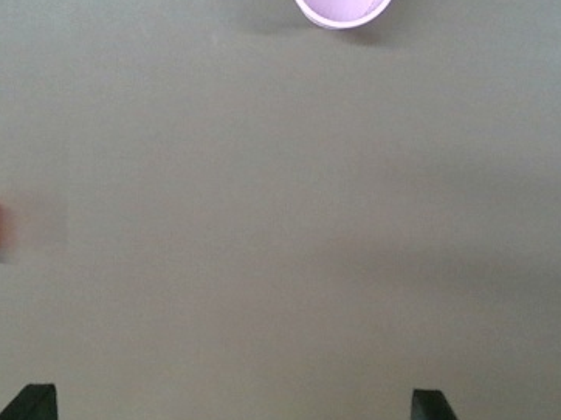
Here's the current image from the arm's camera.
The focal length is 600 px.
The z-distance from the camera to the point at (152, 363) is 68.2 centimeters.
Relative to the camera, the point at (121, 239) sits at a depth of 64.7 centimeters.
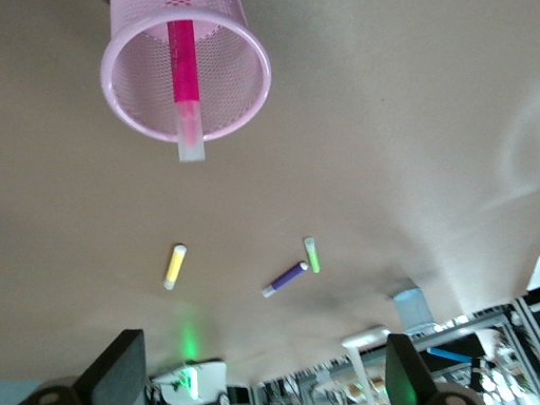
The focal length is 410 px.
The z-distance from the camera to the point at (482, 270) is 108.0 centimeters.
Relative to the camera, the point at (36, 169) sits at a depth of 39.0 centimeters.
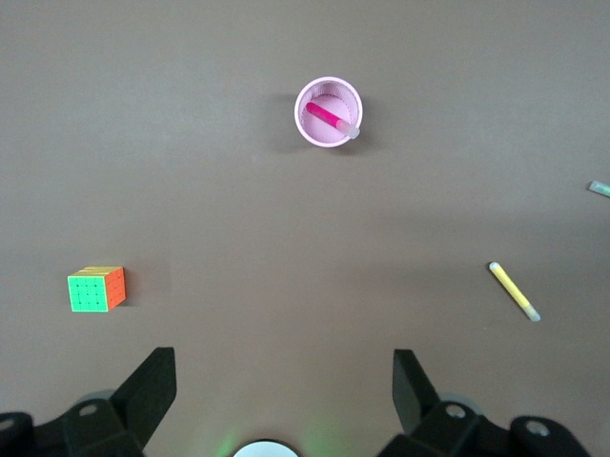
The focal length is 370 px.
The z-distance from the camera to the point at (262, 93) is 57.8 centimeters.
Relative to the camera, the point at (555, 95) sits at a depth of 57.2 centimeters.
